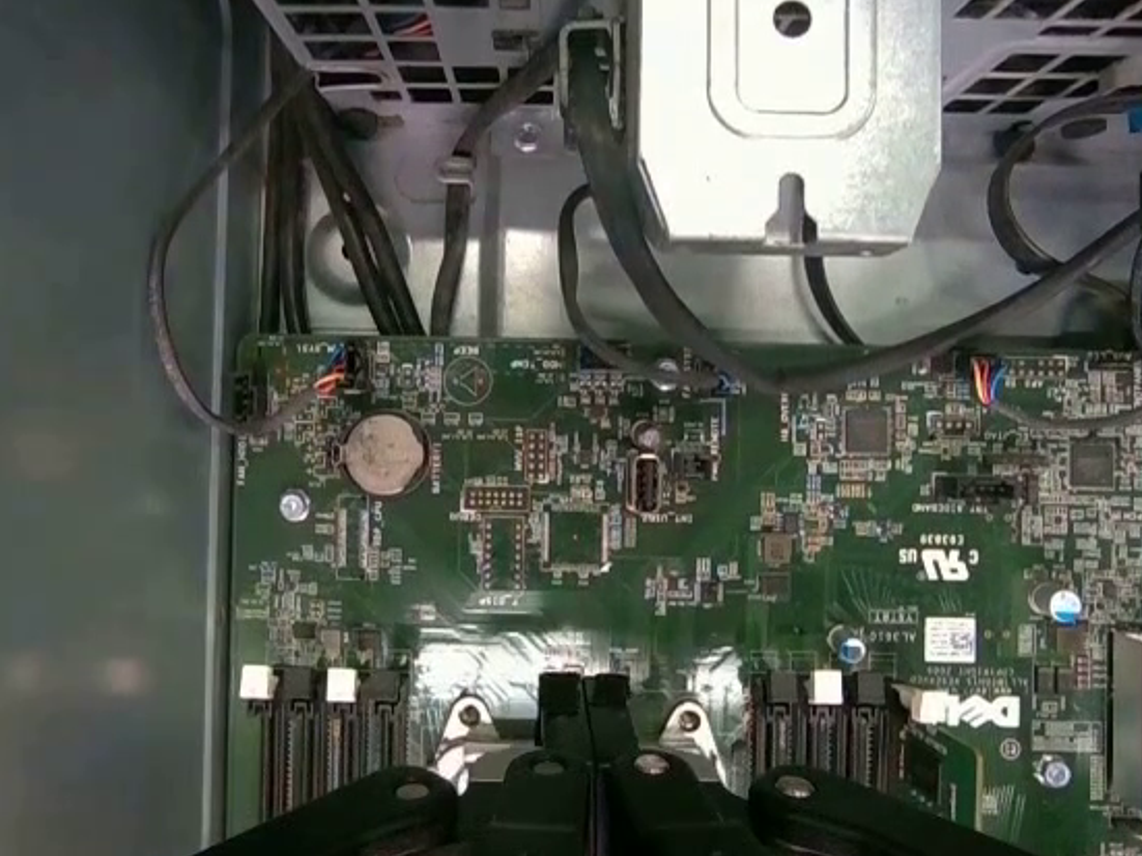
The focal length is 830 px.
Applying a synthetic depth-of-field filter focused right near the lens, which would lose less detail, the metal drive cage or the coin battery located at (380, 450)? Answer: The metal drive cage
Would the lens need a shorter focus distance for the coin battery located at (380, 450) than for the metal drive cage? Answer: No
Suppose the robot is aiming for the coin battery located at (380, 450) but is positioned above the metal drive cage by mistake. To fix this, should it move right or left? Answer: Left
Switching this landscape shot to portrait by rotating it 90 degrees to the left, is the metal drive cage below or above the coin battery located at (380, 450)? Answer: Above
